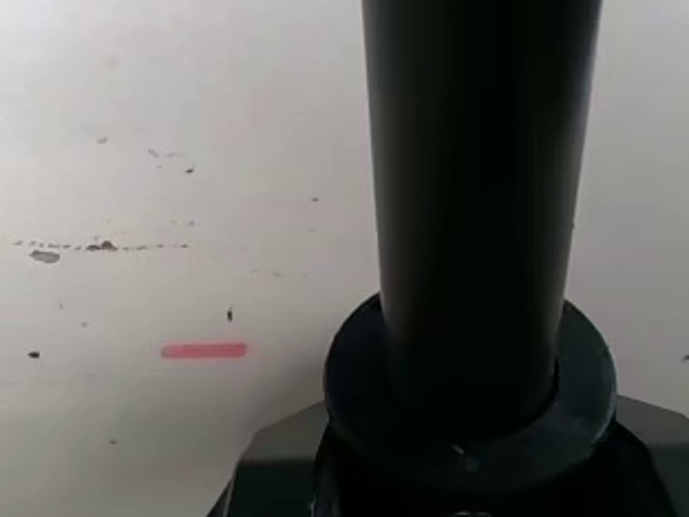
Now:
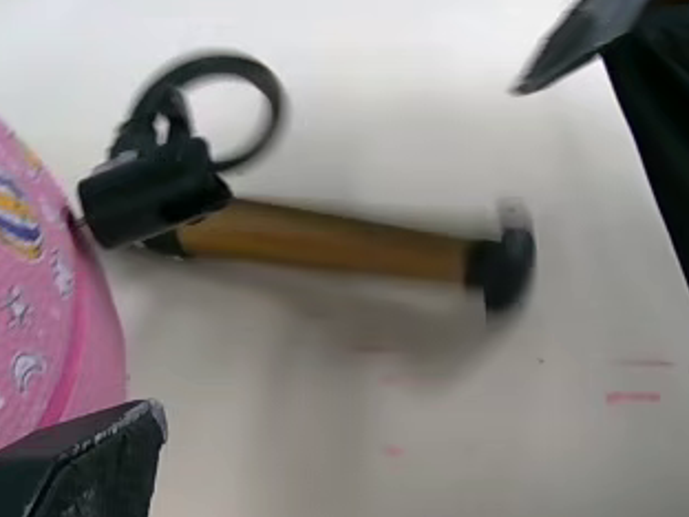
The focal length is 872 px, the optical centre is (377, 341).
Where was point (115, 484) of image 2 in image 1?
on the gripper
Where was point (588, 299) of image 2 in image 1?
out of view
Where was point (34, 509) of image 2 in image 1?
on the gripper
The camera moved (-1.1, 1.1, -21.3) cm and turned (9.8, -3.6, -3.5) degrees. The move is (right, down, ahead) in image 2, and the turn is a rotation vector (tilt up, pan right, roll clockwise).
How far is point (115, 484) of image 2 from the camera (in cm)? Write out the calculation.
Same point in image 1: it moves with the camera, so can't triangulate
Estimated depth: about 8.5 cm
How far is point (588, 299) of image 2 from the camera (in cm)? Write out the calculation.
Same point in image 1: out of view, so can't triangulate
Estimated depth: about 36.3 cm
